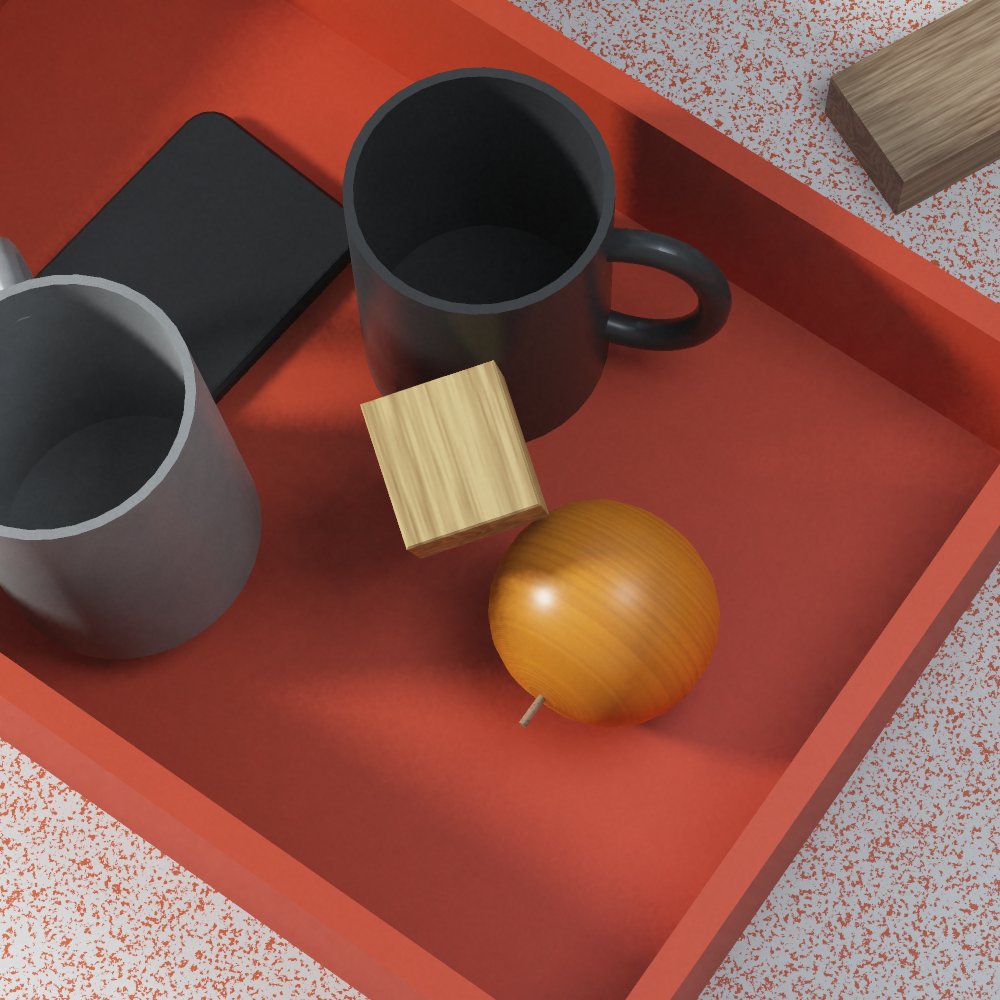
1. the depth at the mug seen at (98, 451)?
97.5 centimeters
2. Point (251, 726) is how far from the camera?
95.9 centimeters
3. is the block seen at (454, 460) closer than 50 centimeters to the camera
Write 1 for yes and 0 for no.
0
